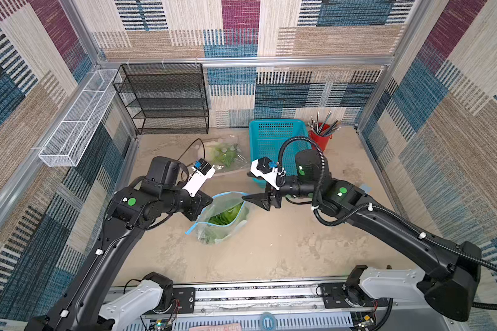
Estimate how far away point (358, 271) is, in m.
0.67
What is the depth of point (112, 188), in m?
1.06
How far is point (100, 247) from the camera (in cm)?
41.1
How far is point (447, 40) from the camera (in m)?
0.73
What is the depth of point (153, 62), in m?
0.93
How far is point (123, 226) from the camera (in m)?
0.42
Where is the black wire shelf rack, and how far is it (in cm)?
(155, 96), 110.9 cm
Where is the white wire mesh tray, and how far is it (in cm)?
(68, 145), 71.7 cm
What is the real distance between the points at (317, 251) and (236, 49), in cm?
82.4
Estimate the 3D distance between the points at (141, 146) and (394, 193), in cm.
119.2
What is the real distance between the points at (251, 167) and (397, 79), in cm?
81.0
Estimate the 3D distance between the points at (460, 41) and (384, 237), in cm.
64.8
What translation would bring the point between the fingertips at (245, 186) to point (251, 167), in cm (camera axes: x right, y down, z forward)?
1.3, -6.1, -8.9
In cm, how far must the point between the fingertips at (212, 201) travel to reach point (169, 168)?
21.1
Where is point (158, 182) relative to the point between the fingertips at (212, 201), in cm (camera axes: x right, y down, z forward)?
-9.2, -7.8, -18.4
